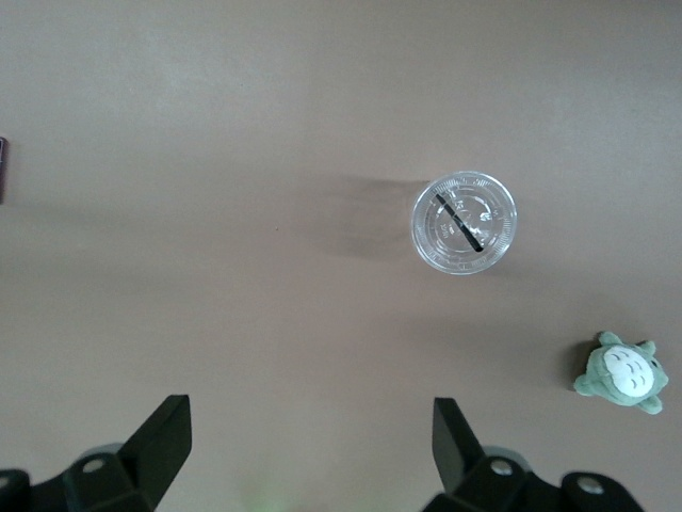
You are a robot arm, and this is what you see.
- how much behind point 85,492 is point 570,402
(in metres)
- 0.492 metres.
- How far away does point 158,62 sit from the point where this was shot in metres?
- 0.487 metres.
- What depth would a depth sensor at the camera report for point 450,472 in metres?
- 0.126 metres.
